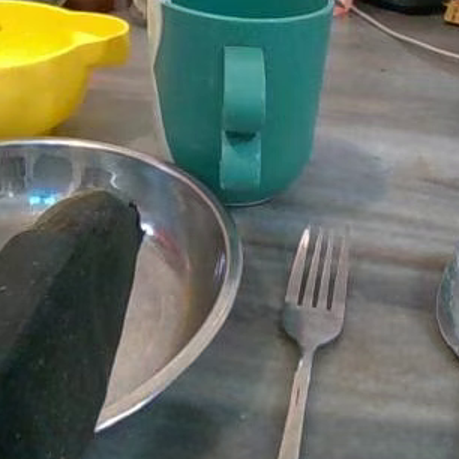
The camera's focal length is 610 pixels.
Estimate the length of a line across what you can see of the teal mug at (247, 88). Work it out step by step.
Actual size ~ 7.1 cm
Opposite edges: (154, 75), (319, 98)
Size in pixels = sqrt((319 - 154)**2 + (98 - 75)**2) = 167 px
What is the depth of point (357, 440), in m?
0.188
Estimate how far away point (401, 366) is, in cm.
21.5
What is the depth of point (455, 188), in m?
0.322
